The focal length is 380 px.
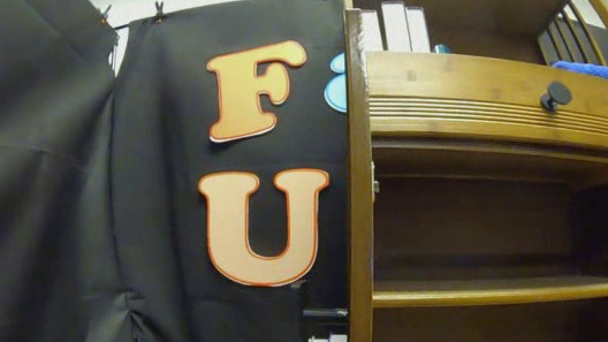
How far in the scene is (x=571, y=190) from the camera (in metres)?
0.712

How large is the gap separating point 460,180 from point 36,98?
0.952m

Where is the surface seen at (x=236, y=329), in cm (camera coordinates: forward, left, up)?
(87.6, 18.2, -47.1)

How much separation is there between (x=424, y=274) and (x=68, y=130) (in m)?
0.903

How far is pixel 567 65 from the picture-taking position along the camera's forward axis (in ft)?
1.662

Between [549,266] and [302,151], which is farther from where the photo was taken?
[302,151]

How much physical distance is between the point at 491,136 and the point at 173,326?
91.4 cm

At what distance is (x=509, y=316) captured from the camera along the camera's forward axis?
2.304 ft

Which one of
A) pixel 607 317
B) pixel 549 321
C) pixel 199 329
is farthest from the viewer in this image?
pixel 199 329

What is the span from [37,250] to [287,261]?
58.8 centimetres

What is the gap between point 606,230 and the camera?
1.927 feet

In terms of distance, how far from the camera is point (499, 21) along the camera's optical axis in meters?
0.880

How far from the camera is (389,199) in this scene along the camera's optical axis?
0.743 m

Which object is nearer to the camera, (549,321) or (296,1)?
(549,321)

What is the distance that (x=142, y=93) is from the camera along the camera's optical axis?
3.338 ft

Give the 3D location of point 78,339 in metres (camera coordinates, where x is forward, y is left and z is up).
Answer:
(0.647, 0.527, -0.407)

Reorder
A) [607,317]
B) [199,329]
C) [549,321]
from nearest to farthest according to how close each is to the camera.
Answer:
[607,317] < [549,321] < [199,329]

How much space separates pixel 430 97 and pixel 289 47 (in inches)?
25.26

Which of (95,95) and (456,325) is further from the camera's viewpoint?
(95,95)

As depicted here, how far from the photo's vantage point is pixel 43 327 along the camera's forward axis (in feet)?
1.797

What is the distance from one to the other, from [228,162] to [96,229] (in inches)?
15.45

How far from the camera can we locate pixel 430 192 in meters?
0.741

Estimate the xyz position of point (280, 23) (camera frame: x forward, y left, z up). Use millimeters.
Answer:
(1054, 71, 520)
